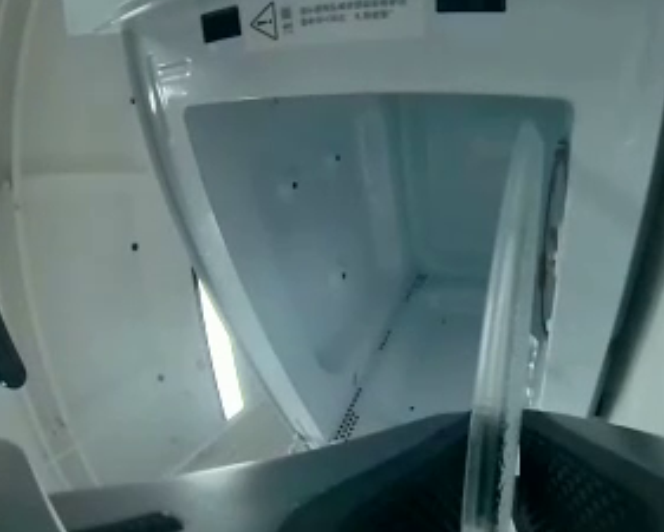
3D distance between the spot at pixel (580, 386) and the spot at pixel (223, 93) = 219 millimetres
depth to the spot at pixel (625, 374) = 141 millimetres
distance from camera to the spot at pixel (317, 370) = 306 millimetres
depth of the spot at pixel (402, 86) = 114 millimetres
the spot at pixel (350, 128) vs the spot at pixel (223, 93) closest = The spot at pixel (223, 93)
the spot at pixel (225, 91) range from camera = 155 millimetres
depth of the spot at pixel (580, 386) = 146 millimetres
